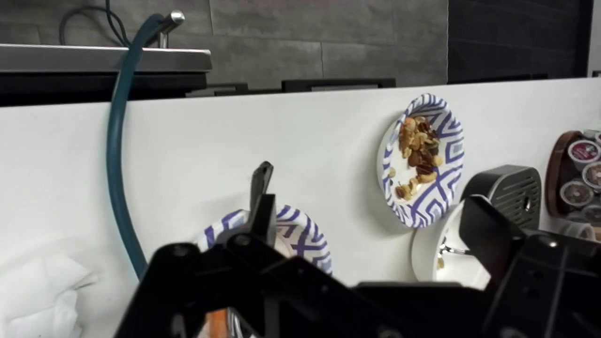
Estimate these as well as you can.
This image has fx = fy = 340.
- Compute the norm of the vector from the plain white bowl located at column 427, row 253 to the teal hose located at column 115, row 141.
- 338 mm
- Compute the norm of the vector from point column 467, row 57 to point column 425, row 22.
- 444 mm
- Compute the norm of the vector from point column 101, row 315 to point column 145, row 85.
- 178 mm
